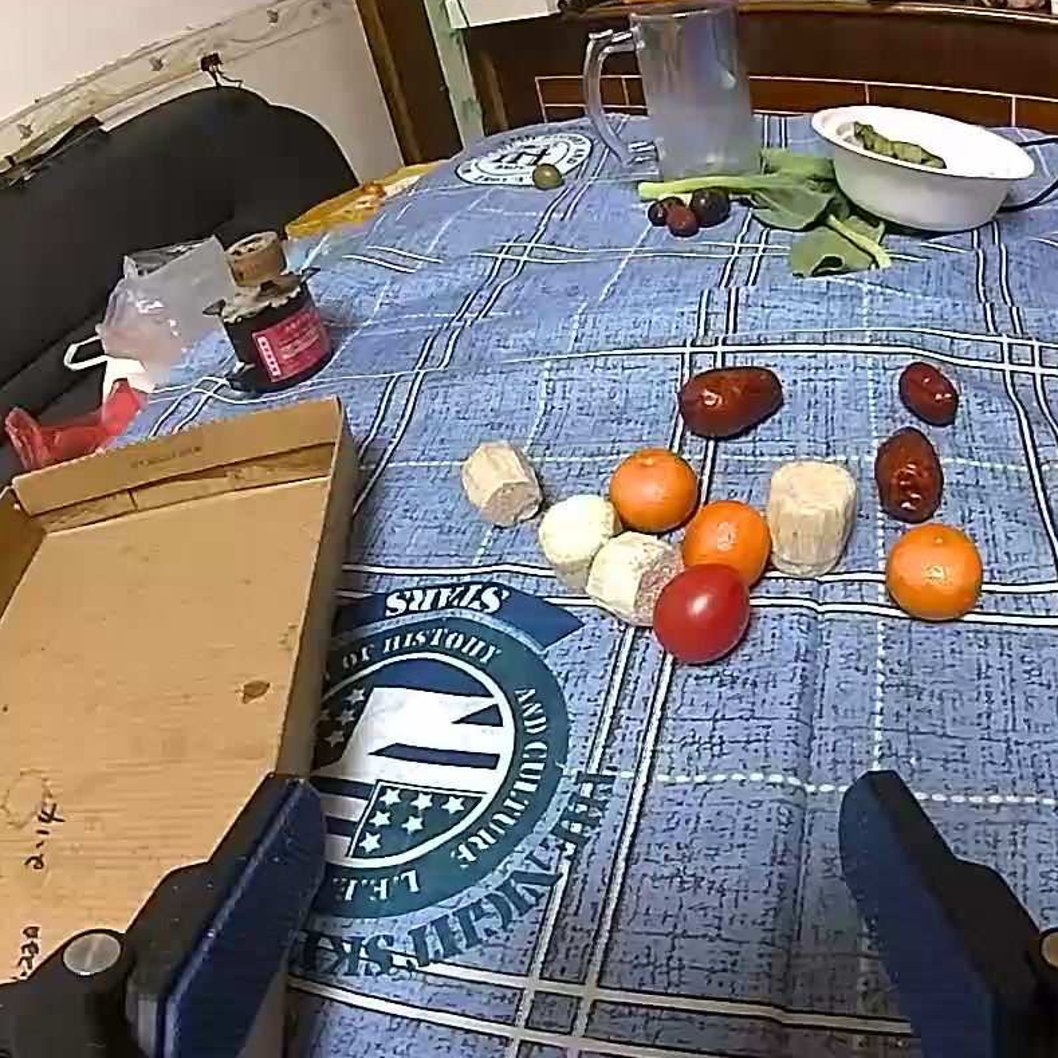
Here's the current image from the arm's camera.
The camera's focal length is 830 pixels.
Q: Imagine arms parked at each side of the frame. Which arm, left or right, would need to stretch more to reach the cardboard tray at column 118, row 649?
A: right
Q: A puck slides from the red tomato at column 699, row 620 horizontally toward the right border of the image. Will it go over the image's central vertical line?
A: no
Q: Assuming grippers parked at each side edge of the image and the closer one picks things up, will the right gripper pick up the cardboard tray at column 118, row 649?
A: no
